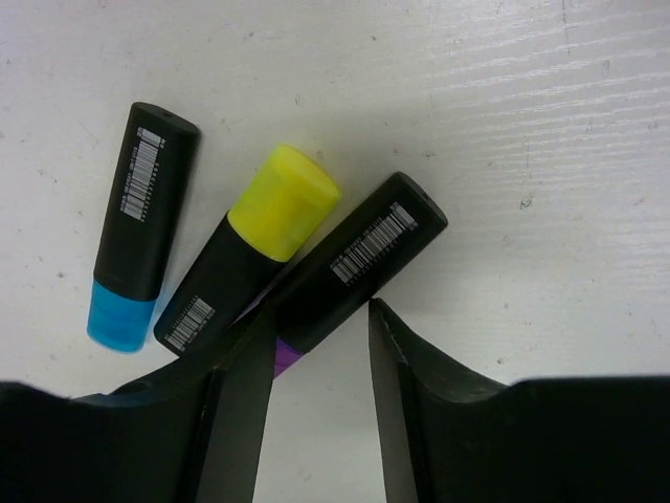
Is the yellow-capped highlighter at pixel (291, 194) narrow enough to be grasped by fingers that can open only to 1cm?
(a) Yes
(b) No
(b) No
Across the image, toward the yellow-capped highlighter at pixel (291, 194), which way does the blue-capped highlighter at pixel (159, 146) need to go? Left or right?
(a) right
(b) left
(a) right
Is the blue-capped highlighter at pixel (159, 146) narrow enough to fit in the gripper, which opens to 6cm?
(a) No
(b) Yes
(b) Yes
